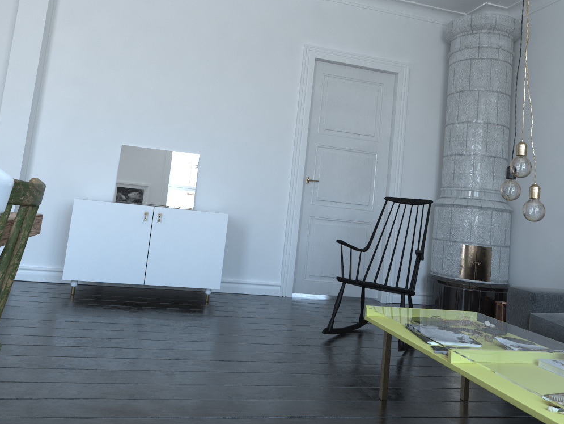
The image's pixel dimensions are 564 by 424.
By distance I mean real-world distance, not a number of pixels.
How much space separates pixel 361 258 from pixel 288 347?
2.19 m

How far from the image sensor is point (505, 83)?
473 cm

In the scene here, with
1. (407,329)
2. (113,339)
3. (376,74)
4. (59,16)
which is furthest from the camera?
(376,74)

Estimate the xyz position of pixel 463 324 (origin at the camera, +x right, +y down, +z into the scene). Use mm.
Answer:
(2798, 1716, 7942)

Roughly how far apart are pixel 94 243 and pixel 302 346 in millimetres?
1826

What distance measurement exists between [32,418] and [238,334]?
1.57 meters

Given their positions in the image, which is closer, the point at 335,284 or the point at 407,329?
the point at 407,329

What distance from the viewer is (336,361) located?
2928mm

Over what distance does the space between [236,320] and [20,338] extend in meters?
1.41

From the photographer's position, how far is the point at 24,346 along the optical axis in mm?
2615

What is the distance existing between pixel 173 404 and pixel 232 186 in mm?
2821

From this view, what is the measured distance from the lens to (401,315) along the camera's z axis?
780 cm

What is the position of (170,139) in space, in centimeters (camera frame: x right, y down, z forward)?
(-103, -66, 457)

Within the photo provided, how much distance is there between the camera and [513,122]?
16.2ft

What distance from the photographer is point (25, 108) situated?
407 cm

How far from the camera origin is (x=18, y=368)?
7.57 ft

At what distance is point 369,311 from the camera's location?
2.44m

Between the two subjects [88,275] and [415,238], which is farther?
[415,238]

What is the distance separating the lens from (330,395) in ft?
7.80

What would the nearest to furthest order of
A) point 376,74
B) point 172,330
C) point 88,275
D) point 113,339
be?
point 113,339, point 172,330, point 88,275, point 376,74

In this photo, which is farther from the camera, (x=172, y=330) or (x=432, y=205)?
(x=432, y=205)

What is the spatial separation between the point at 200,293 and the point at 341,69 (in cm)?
260

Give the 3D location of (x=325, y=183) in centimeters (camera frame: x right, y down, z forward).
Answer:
(44, -29, 501)
